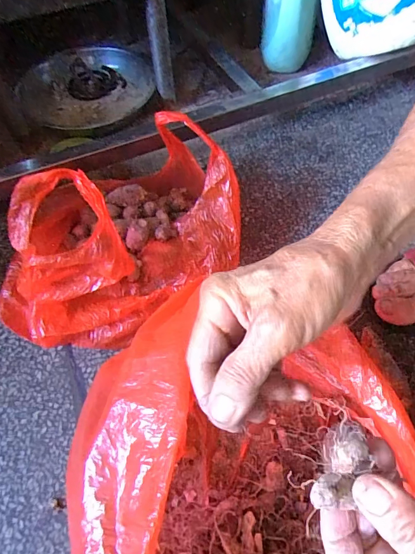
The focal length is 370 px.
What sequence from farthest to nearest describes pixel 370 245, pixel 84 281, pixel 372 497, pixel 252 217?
pixel 252 217, pixel 84 281, pixel 370 245, pixel 372 497

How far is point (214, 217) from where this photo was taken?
37.2 centimetres

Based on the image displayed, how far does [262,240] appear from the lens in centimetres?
45.0

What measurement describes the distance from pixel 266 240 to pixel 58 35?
0.439 meters

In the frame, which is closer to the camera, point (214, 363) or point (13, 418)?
point (214, 363)

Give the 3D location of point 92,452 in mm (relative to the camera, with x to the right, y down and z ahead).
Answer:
(-71, 109, 228)

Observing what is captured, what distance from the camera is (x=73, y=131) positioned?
1.722ft

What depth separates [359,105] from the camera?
0.595 metres

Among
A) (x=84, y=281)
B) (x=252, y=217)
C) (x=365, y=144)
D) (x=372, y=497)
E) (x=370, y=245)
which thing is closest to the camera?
(x=372, y=497)

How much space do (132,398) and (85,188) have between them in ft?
0.592

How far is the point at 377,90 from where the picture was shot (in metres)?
0.606

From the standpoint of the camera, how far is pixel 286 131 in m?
0.560

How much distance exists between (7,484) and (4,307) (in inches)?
6.26

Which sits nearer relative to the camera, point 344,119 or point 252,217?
point 252,217

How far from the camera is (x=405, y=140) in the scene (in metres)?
0.235

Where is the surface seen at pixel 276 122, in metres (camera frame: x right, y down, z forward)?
(0.104, -0.231, 0.565)

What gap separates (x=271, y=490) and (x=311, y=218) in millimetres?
309

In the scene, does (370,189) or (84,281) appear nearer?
(370,189)

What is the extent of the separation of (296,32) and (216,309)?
584 mm

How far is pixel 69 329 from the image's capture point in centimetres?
33.0

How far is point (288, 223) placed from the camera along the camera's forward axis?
18.29 inches

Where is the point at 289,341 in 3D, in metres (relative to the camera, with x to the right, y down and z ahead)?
(0.040, 0.032, 0.182)

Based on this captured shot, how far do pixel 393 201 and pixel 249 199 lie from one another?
28.0 cm
